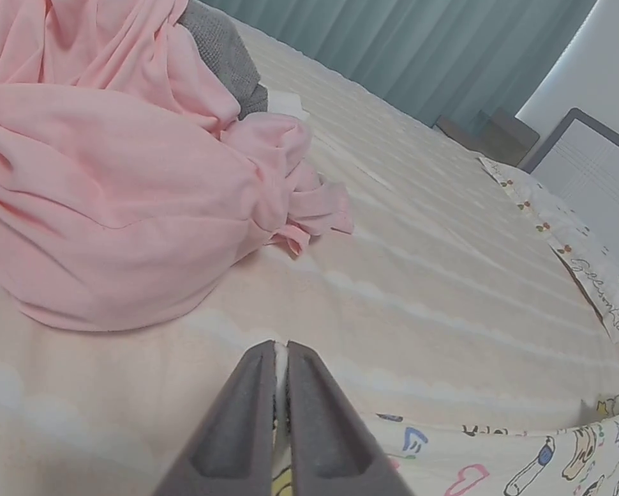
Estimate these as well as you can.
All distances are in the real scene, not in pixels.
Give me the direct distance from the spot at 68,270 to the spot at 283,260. My estimate is 6.1 inches.
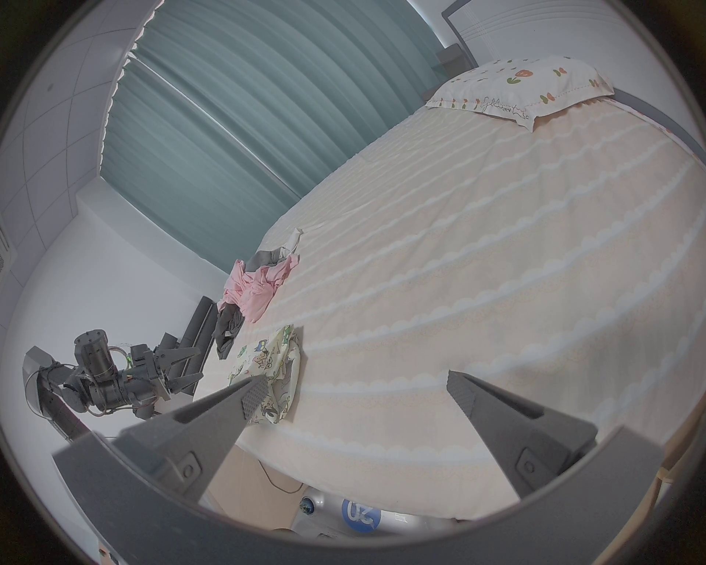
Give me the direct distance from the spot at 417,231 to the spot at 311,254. My estimate is 14.2 inches.
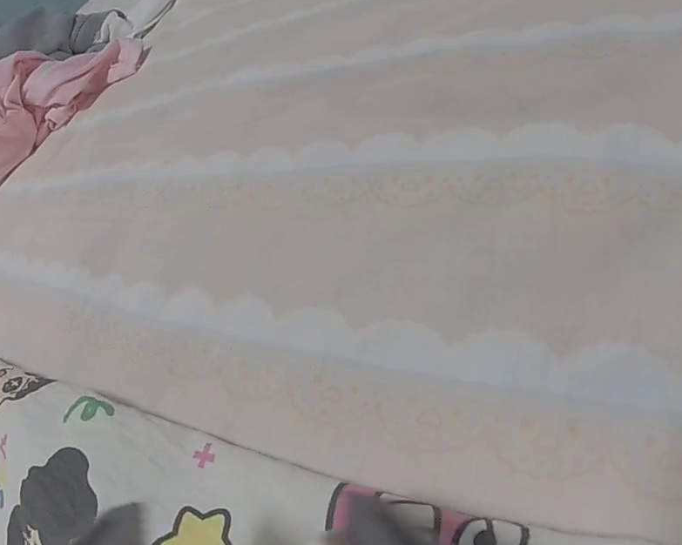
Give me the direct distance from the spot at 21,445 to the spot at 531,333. My estimate is 6.8 inches.
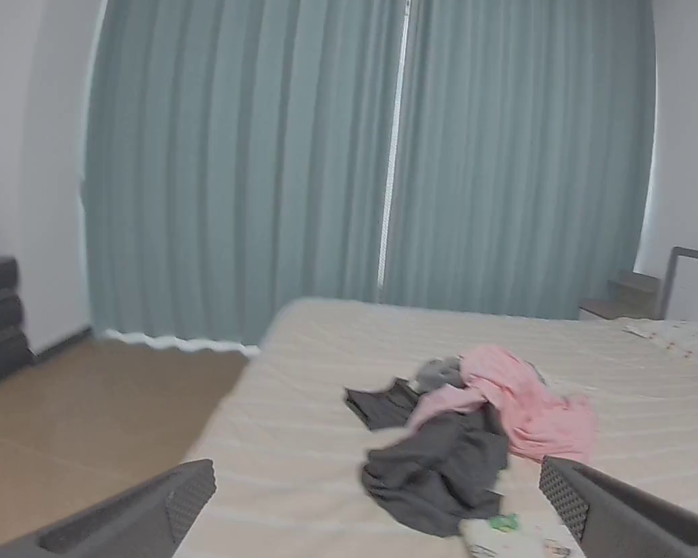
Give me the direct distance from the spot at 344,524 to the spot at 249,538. My estimate is 5.0 inches.
